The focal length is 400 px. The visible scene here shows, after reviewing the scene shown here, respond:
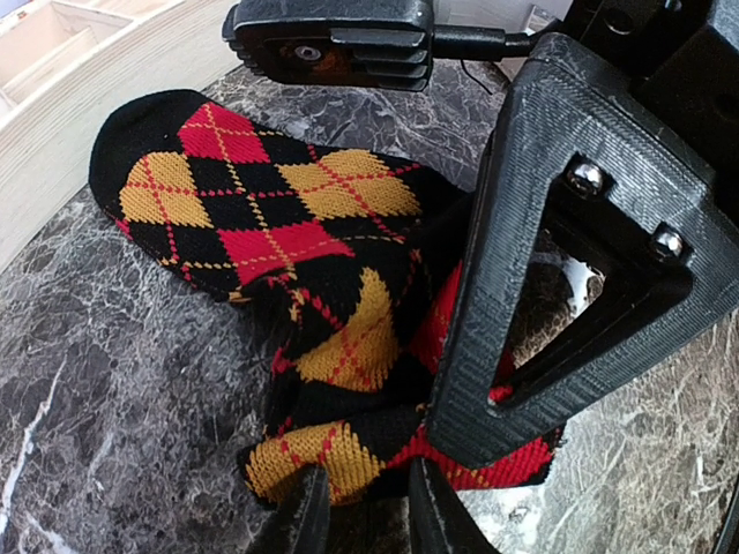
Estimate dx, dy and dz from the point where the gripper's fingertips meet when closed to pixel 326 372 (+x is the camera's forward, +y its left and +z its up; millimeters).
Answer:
(18, 12, 27)

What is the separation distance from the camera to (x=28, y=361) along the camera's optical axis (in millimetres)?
115

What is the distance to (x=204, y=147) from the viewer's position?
0.150 m

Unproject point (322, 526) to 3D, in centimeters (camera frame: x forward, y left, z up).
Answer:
(7.7, 0.8, -5.6)

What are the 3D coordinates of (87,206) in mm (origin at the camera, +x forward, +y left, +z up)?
(148, 123, 33)

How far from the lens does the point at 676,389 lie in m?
0.114

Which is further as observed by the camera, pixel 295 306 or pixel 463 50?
pixel 295 306

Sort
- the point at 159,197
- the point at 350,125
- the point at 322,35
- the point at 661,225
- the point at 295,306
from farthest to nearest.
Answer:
the point at 350,125, the point at 159,197, the point at 295,306, the point at 322,35, the point at 661,225

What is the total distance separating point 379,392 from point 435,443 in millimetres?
34

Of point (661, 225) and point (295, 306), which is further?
point (295, 306)

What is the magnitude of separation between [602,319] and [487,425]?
3.7 cm

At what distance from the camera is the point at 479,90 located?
0.603 ft

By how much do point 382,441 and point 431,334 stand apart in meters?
0.040

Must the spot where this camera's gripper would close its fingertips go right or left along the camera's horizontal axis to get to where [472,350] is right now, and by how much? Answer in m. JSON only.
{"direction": "right", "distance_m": 0.020}

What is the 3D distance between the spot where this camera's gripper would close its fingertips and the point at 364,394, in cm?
2.8

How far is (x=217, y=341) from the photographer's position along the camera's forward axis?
0.401 ft

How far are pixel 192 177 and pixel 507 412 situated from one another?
5.39 inches

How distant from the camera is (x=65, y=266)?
13.4cm

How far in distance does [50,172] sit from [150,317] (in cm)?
8.7

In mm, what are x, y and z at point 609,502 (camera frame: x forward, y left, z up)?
(97, -82, -73)

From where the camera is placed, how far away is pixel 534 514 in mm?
98

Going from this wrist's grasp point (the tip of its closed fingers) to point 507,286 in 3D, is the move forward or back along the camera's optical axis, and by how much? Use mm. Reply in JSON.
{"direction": "back", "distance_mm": 21}

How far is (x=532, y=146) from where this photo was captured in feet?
0.207

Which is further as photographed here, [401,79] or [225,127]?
[225,127]

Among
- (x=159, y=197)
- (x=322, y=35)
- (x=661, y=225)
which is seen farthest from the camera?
(x=159, y=197)

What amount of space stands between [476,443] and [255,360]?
0.236 feet

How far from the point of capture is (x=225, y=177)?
0.145m
